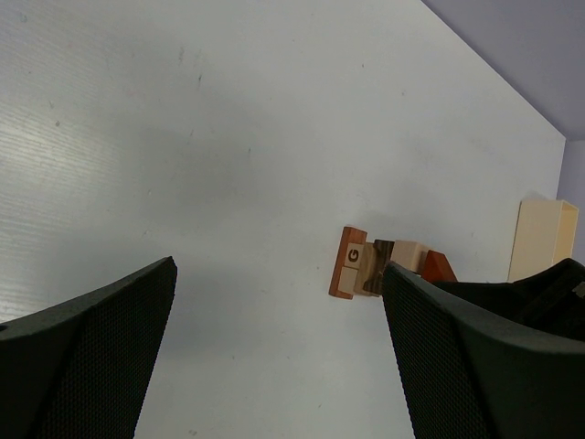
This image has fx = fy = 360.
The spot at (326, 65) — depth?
It's roughly 0.437m from the lens.
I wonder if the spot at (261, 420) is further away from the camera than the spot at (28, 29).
yes
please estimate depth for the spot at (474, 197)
0.615m.
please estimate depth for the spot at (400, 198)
Approximately 0.516m.
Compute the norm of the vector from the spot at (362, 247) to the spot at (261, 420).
Just about 0.232m.
